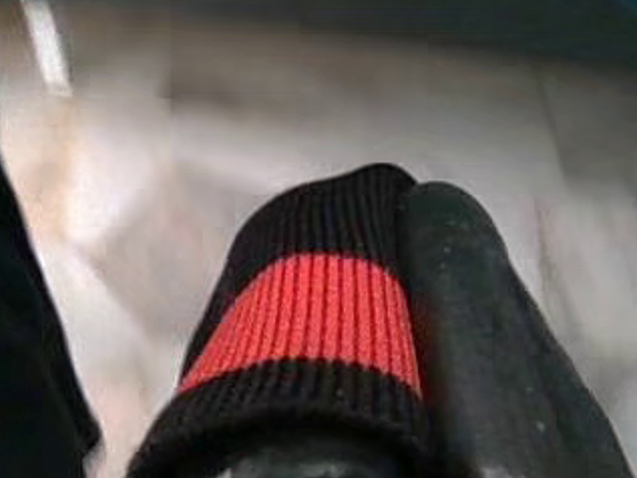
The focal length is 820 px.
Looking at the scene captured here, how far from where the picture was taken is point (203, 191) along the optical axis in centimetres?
104.8

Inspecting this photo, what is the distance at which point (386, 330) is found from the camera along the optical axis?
63 mm

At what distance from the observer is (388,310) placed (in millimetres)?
64

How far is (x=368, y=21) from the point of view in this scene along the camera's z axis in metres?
0.890

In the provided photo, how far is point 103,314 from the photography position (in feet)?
3.008

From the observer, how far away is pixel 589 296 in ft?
3.174

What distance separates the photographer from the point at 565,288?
972 millimetres

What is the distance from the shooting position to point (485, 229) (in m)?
0.079

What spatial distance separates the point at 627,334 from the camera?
93.5 cm
